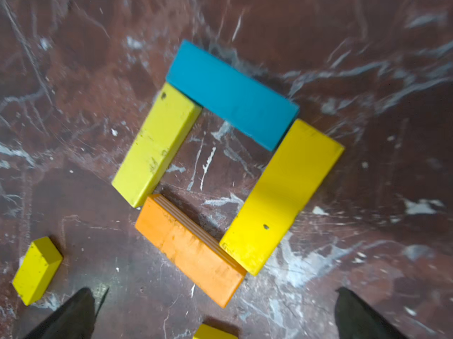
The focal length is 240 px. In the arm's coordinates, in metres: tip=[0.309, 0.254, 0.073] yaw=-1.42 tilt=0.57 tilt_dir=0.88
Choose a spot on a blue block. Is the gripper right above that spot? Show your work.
Blue block: pixel (254, 109)
Where the gripper would land: (252, 243)
Gap right in the picture ≈ 0.001 m
Gap up in the picture ≈ 0.079 m
Picture right, in the arm's axes = (cos(yaw), sin(yaw)) = (cos(-1.42), sin(-1.42)) = (0.150, -0.989)
Picture up, in the arm's axes = (-sin(yaw), cos(yaw)) = (0.989, 0.150)
Move = gap right * picture right + gap up * picture up = 0.001 * (0.150, -0.989) + 0.079 * (0.989, 0.150) = (0.078, 0.011) m
New position = tip + move = (0.309, 0.254) + (0.078, 0.011) = (0.387, 0.265) m
Distance to move = sqrt(0.078^2 + 0.011^2) = 0.079 m
Lined up (within 0.02 m)? 0.079 >= 0.02, so no
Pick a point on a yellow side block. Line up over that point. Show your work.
Yellow side block: pixel (307, 155)
Where the gripper would land: (252, 243)
Gap right in the picture ≈ 0.031 m
Gap up in the picture ≈ 0.053 m
Picture right, in the arm's axes = (cos(yaw), sin(yaw)) = (cos(-1.42), sin(-1.42)) = (0.150, -0.989)
Picture up, in the arm's axes = (-sin(yaw), cos(yaw)) = (0.989, 0.150)
Move = gap right * picture right + gap up * picture up = 0.031 * (0.150, -0.989) + 0.053 * (0.989, 0.150) = (0.057, -0.023) m
New position = tip + move = (0.309, 0.254) + (0.057, -0.023) = (0.366, 0.231) m
Distance to move = sqrt(0.057^2 + (-0.023)^2) = 0.061 m
Lined up before the move (within 0.02 m)? 0.061 >= 0.02, so no
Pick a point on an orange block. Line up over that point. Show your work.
Orange block: pixel (186, 243)
Where the gripper would land: (252, 243)
Gap right in the picture ≈ -0.048 m
Gap up in the picture ≈ -0.008 m
Picture right, in the arm's axes = (cos(yaw), sin(yaw)) = (cos(-1.42), sin(-1.42)) = (0.150, -0.989)
Picture up, in the arm's axes = (-sin(yaw), cos(yaw)) = (0.989, 0.150)
Move = gap right * picture right + gap up * picture up = -0.048 * (0.150, -0.989) + (-0.008) * (0.989, 0.150) = (-0.015, 0.046) m
New position = tip + move = (0.309, 0.254) + (-0.015, 0.046) = (0.294, 0.300) m
Distance to move = sqrt((-0.015)^2 + 0.046^2) = 0.048 m
Lined up before the move (within 0.02 m)? 0.048 >= 0.02, so no
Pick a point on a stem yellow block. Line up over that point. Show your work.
Stem yellow block: pixel (41, 263)
Where the gripper would land: (252, 243)
Gap right in the picture ≈ -0.205 m
Gap up in the picture ≈ -0.049 m
Picture right, in the arm's axes = (cos(yaw), sin(yaw)) = (cos(-1.42), sin(-1.42)) = (0.150, -0.989)
Picture up, in the arm's axes = (-sin(yaw), cos(yaw)) = (0.989, 0.150)
Move = gap right * picture right + gap up * picture up = -0.205 * (0.150, -0.989) + (-0.049) * (0.989, 0.150) = (-0.079, 0.195) m
New position = tip + move = (0.309, 0.254) + (-0.079, 0.195) = (0.230, 0.449) m
Distance to move = sqrt((-0.079)^2 + 0.195^2) = 0.210 m
Lined up before the move (within 0.02 m)? 0.210 >= 0.02, so no
